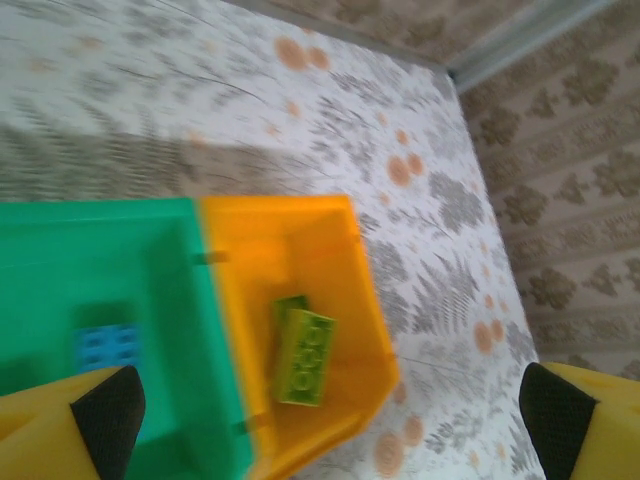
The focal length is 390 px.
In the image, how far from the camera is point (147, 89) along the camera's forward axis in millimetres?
296

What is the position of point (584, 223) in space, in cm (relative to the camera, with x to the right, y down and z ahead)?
(38.9, -2.6, 57.5)

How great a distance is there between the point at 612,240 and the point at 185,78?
1.935 ft

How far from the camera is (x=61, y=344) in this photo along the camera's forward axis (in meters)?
0.22

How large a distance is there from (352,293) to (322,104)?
22.8cm

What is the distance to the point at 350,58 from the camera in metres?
0.47

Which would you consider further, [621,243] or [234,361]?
[621,243]

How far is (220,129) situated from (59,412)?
0.955 ft

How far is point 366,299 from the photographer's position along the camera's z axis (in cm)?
28.1

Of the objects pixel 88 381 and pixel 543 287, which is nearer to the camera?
pixel 88 381

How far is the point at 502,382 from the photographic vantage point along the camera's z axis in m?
0.50

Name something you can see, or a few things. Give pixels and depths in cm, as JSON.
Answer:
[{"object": "green bin", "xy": [100, 270], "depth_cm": 23.9}, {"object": "blue lego", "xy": [105, 345], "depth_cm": 21.7}, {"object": "lime lego", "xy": [305, 355], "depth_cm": 28.2}]

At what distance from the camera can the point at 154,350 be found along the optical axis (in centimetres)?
24.8

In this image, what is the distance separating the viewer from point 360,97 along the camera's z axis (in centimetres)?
46.5

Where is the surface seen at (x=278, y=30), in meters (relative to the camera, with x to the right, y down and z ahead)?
(-0.047, -0.220, 0.406)

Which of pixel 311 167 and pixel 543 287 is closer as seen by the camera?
pixel 311 167

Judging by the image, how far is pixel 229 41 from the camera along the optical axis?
0.36m

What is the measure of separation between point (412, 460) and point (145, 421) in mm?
255
